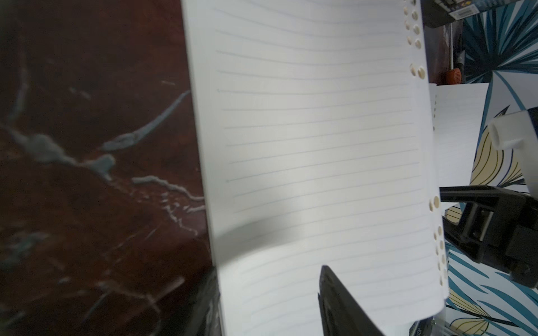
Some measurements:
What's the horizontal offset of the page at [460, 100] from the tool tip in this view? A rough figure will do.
33 cm right, more or less.
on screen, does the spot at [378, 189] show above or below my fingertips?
In the image, the spot at [378, 189] is above the fingertips.
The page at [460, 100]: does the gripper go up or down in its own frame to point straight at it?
In the end effector's frame, pointing straight at the page at [460, 100] requires the gripper to move up.
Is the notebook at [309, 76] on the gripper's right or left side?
Going by the photo, right.
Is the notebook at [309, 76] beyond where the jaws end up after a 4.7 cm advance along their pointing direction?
Yep.
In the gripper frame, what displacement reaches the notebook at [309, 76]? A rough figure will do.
Move 2 cm right, 8 cm up and 6 cm forward.
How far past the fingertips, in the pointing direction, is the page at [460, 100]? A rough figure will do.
27 cm more.
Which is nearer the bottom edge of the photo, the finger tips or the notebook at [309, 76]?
The finger tips are nearer the bottom of the photo than the notebook at [309, 76].
